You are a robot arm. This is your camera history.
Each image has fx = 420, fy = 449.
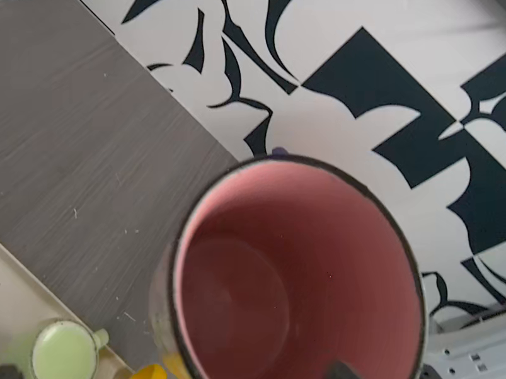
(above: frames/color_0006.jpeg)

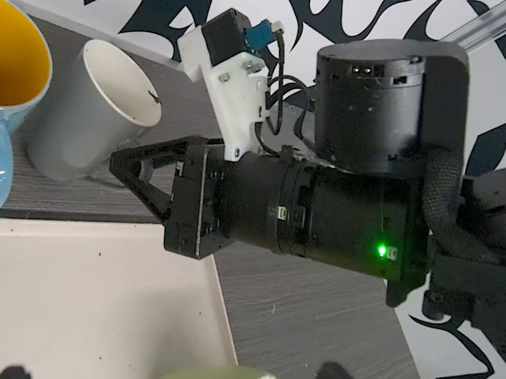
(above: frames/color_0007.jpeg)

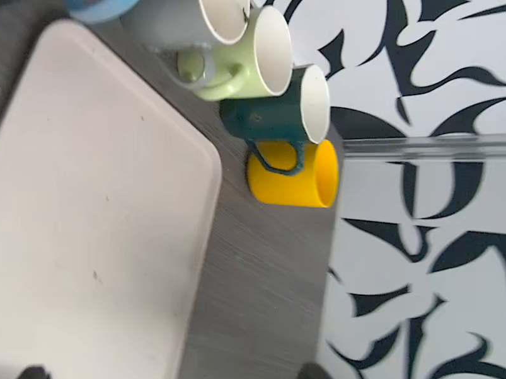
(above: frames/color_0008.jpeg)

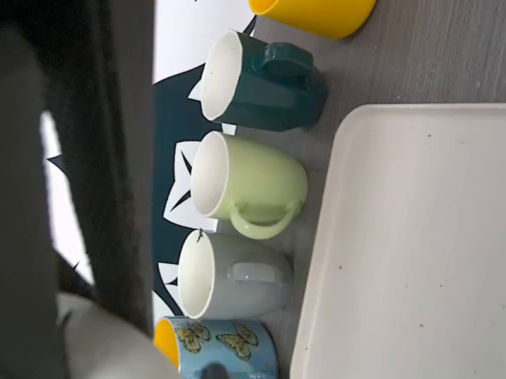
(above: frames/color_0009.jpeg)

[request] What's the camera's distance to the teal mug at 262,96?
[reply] 0.41 metres
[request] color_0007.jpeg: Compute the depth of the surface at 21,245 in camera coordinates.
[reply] 0.31 metres
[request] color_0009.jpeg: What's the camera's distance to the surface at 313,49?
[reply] 0.49 metres
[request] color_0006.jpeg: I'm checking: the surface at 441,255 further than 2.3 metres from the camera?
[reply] no
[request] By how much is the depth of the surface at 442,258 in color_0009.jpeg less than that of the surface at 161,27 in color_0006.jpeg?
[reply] 0.45 metres
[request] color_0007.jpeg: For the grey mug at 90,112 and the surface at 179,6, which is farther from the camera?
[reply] the surface at 179,6
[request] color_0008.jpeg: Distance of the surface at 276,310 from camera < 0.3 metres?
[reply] no
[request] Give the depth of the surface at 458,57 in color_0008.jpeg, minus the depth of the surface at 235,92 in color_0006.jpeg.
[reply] -0.11 metres
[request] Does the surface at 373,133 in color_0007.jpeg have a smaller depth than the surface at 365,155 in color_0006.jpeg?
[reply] yes
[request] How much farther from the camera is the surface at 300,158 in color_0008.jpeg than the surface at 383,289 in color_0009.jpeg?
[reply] 0.13 metres
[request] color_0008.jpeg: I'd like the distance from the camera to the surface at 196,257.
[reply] 0.48 metres
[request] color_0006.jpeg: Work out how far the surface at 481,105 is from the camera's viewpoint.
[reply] 0.74 metres
